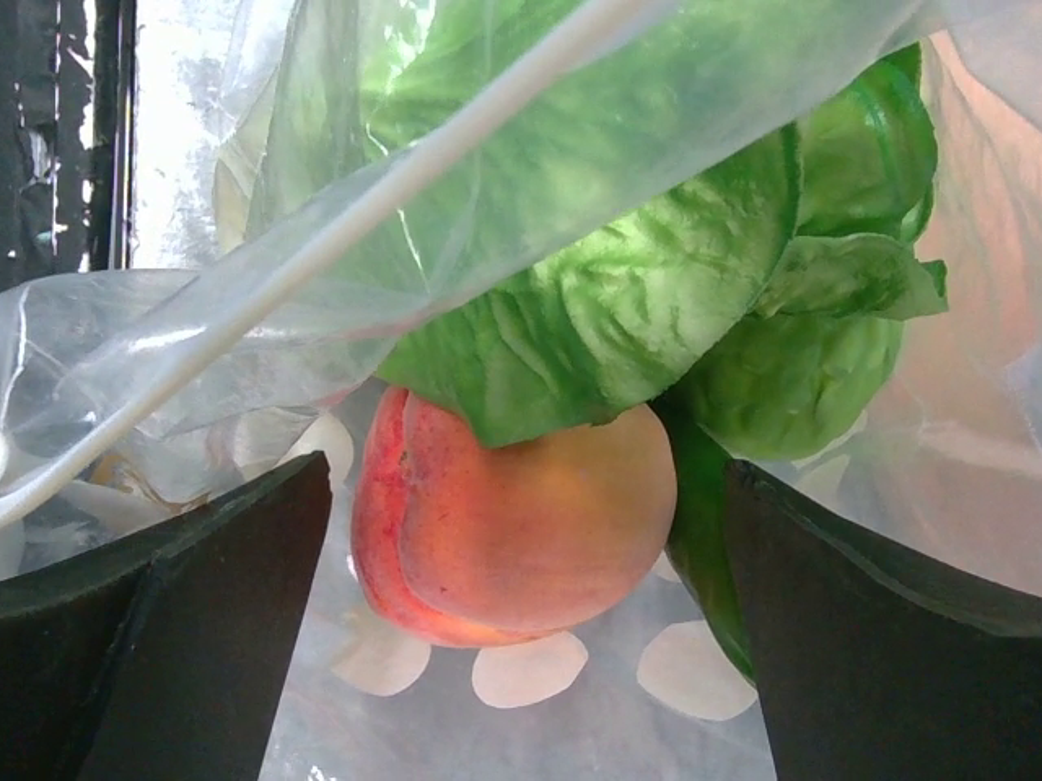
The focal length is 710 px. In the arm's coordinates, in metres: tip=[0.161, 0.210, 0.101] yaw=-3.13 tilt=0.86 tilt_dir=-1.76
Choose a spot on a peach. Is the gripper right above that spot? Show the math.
Peach: pixel (507, 536)
Going straight down, the gripper lands at: (519, 475)
Offset right in the picture ≈ -0.004 m
Offset up in the picture ≈ -0.010 m
Picture right, in the arm's axes = (cos(yaw), sin(yaw)) = (cos(-3.13), sin(-3.13)) = (-1.000, -0.012)
Picture up, in the arm's axes = (-sin(yaw), cos(yaw)) = (0.012, -1.000)
Move = offset right × picture right + offset up × picture up = -0.004 × (-1.000, -0.012) + (-0.010) × (0.012, -1.000) = (0.004, 0.010) m
New position = tip + move = (0.161, 0.210) + (0.004, 0.010) = (0.165, 0.220) m
Distance to move = √(0.004² + 0.010²) = 0.011 m
Lined up (within 0.02 m)? 0.011 < 0.02, so yes
